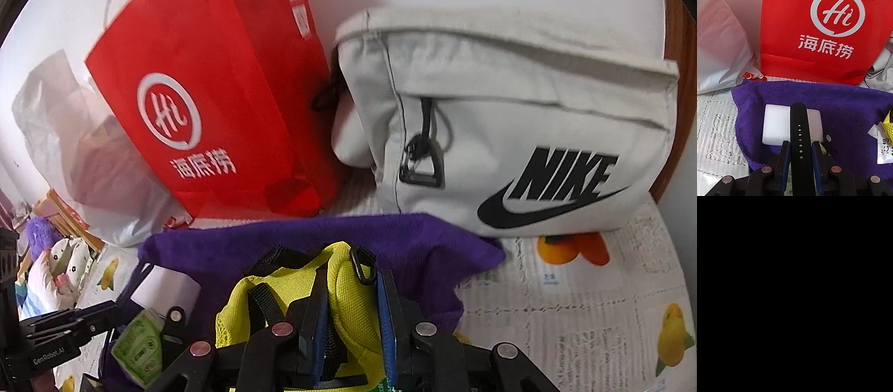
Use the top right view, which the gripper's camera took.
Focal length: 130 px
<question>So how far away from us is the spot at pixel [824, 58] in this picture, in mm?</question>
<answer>Around 225 millimetres</answer>
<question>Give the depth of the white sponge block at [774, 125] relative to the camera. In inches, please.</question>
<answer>Around 6.2 inches</answer>
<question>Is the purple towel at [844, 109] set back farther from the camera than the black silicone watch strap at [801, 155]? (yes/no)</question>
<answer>Yes</answer>
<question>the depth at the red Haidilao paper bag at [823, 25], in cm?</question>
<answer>Around 17.5 centimetres</answer>
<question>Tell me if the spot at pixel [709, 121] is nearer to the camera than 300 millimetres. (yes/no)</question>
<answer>Yes</answer>
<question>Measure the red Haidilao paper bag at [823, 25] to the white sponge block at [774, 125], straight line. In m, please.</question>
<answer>Around 0.165 metres</answer>
